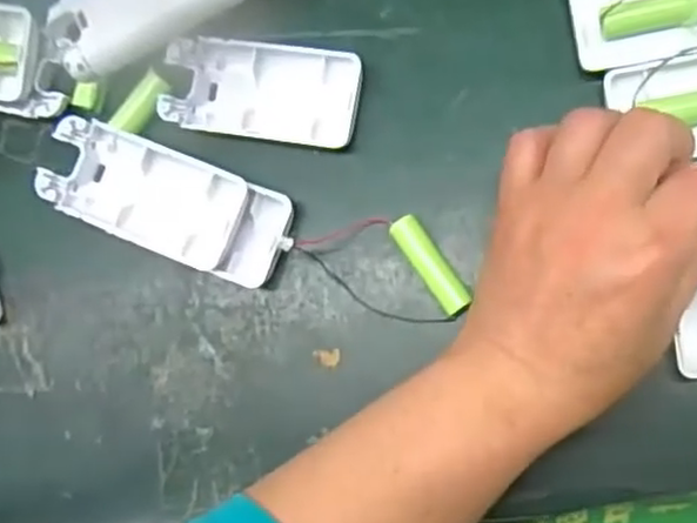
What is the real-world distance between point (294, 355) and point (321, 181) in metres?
0.083

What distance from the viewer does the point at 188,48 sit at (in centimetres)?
38.4

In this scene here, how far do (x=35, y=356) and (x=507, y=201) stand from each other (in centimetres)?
24.2

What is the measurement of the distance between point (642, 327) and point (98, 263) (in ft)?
0.831

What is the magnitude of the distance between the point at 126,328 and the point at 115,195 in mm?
63

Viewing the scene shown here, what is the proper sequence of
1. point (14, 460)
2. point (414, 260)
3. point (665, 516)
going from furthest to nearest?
point (14, 460) → point (414, 260) → point (665, 516)

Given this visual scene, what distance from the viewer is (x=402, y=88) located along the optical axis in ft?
1.217

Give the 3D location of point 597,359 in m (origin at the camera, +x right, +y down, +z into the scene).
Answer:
(0.090, 0.035, 0.280)

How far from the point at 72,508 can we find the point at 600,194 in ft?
0.925

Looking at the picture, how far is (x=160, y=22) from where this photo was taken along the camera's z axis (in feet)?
1.253

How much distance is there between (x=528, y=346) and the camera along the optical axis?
0.291 m

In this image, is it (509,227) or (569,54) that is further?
(569,54)

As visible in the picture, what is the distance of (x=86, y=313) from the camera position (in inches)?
15.30

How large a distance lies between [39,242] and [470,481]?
0.795ft

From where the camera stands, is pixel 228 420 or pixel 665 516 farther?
pixel 228 420

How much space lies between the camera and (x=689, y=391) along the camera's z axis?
13.28 inches

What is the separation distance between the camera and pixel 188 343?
1.238 ft

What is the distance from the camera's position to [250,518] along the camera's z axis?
0.305 metres

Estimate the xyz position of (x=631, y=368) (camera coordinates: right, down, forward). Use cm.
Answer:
(10.4, 3.9, 28.3)

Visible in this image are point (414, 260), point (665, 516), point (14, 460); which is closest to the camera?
point (665, 516)

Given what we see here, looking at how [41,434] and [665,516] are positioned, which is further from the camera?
[41,434]

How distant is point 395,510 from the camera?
28.8cm

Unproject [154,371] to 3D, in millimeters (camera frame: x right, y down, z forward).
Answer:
(-92, 53, 379)
